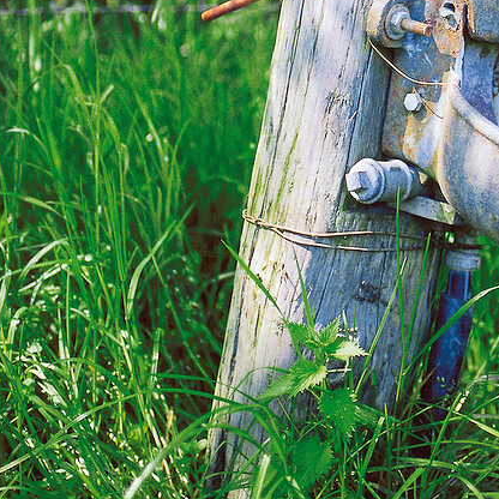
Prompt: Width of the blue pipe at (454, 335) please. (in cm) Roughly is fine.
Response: 4 cm

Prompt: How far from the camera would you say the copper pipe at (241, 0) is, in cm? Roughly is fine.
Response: 125 cm

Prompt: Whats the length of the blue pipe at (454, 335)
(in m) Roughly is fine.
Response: 0.17 m

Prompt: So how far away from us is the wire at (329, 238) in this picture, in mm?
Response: 1154 mm

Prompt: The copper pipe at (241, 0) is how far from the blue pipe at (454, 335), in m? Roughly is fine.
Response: 0.39 m

